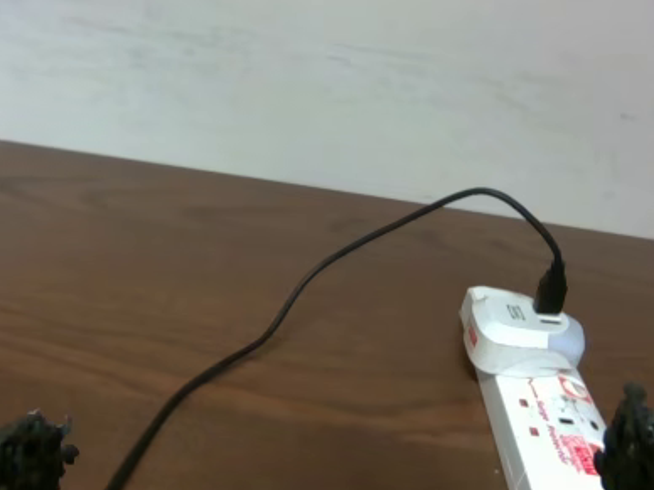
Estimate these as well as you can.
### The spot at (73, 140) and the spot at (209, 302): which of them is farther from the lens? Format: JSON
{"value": "spot at (73, 140)"}

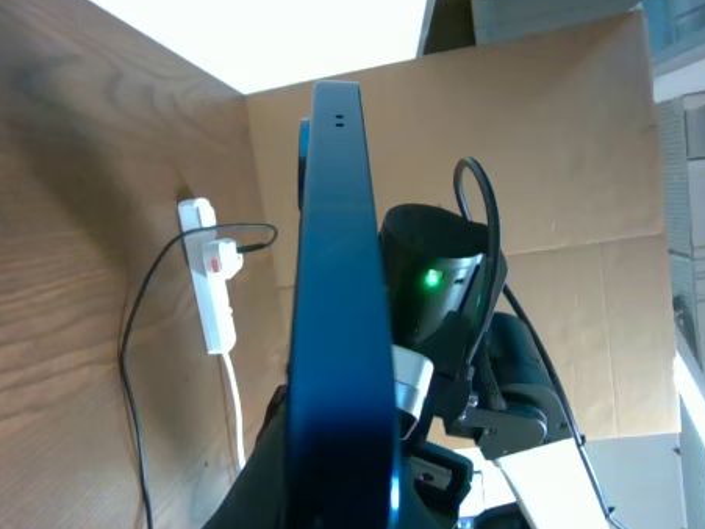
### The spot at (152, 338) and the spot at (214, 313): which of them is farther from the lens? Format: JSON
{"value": "spot at (214, 313)"}

